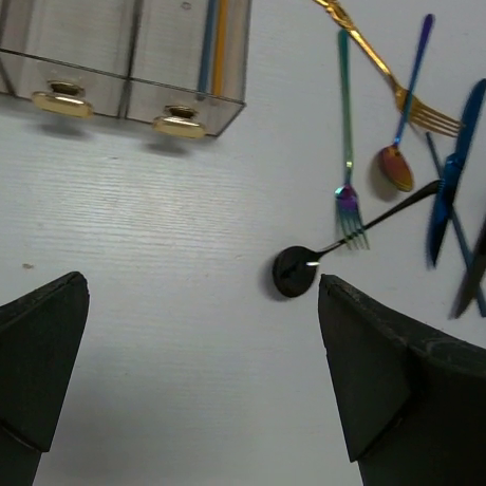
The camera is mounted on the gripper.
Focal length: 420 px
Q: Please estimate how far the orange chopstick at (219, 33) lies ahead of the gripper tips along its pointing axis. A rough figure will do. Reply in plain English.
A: The gripper's remaining advance to be level with the orange chopstick at (219, 33) is 0.27 m.
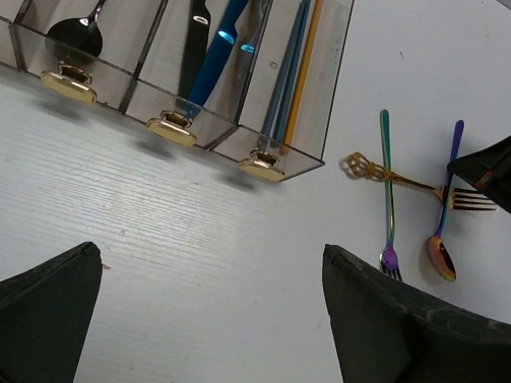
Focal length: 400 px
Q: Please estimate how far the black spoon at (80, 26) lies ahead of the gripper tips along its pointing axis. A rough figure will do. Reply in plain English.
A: The gripper's remaining advance to be level with the black spoon at (80, 26) is 0.23 m.
